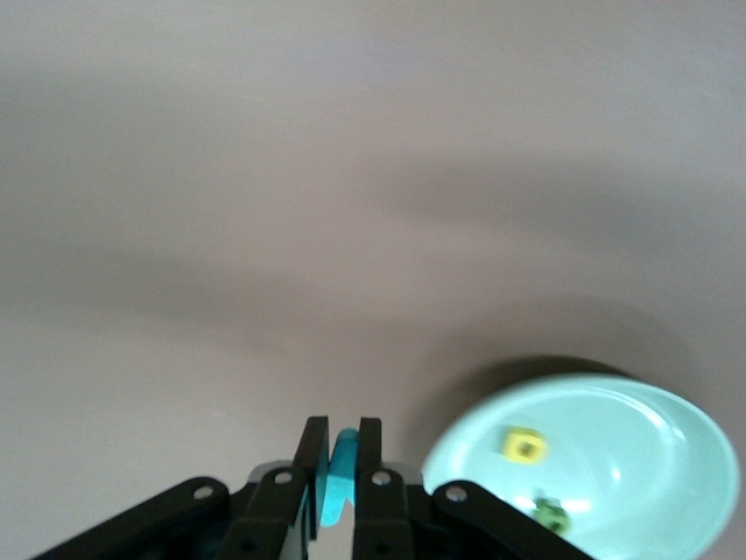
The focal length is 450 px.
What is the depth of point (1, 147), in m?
0.245
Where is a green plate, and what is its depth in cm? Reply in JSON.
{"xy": [630, 433], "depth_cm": 28.8}
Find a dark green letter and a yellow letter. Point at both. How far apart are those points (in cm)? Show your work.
Dark green letter: at (550, 513), depth: about 31.7 cm
Yellow letter: at (522, 443), depth: about 29.6 cm
Offset across the image: about 6.4 cm
Depth offset = 31.7 - 29.6 = 2.1 cm
Straight-line distance = sqrt(offset across the image^2 + depth offset^2) = sqrt(6.4^2 + 2.1^2) = 6.7 cm
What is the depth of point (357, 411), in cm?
30.3
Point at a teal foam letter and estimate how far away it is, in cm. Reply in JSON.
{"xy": [339, 476], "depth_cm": 14.7}
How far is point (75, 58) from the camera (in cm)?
22.6
